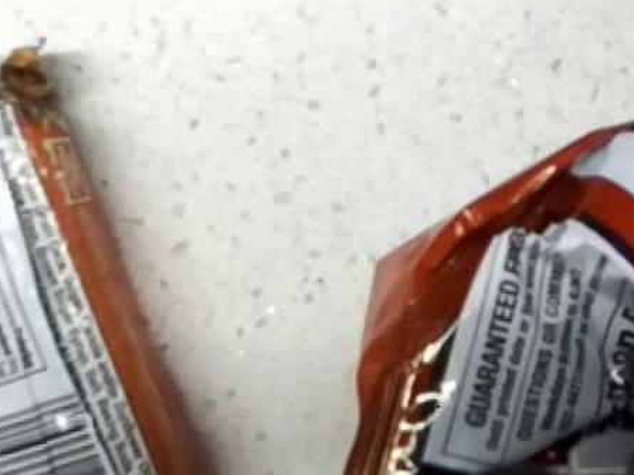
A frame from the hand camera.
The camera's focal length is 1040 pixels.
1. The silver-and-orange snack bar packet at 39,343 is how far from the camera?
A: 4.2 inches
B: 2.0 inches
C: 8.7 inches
C
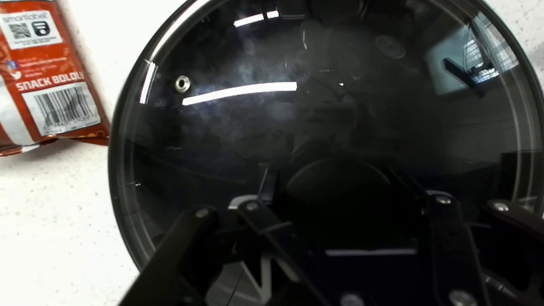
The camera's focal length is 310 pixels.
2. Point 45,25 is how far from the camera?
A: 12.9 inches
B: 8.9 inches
B
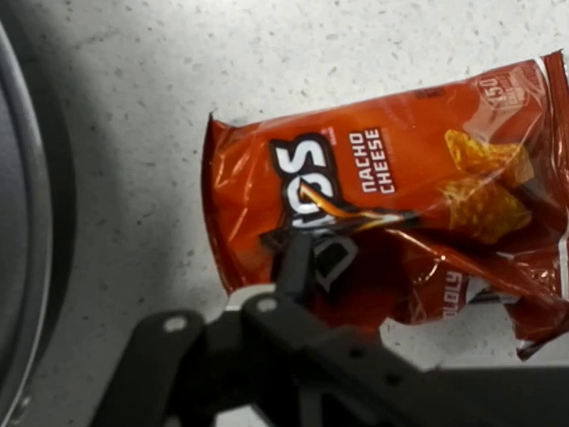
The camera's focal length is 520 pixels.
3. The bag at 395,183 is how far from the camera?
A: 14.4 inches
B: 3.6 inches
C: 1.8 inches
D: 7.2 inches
D
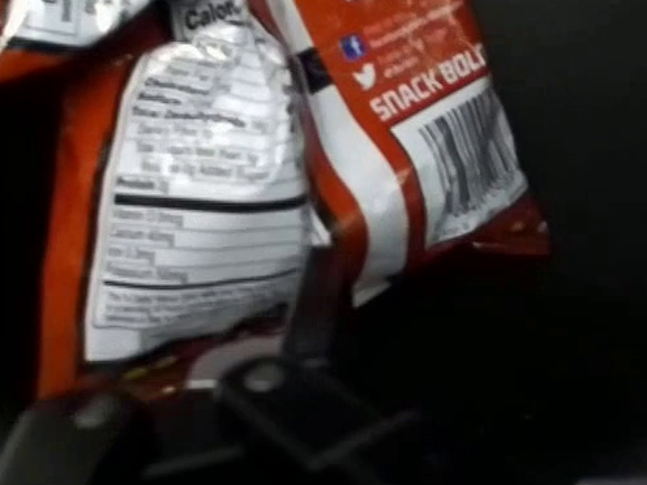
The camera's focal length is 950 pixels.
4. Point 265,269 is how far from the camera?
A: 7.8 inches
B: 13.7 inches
A
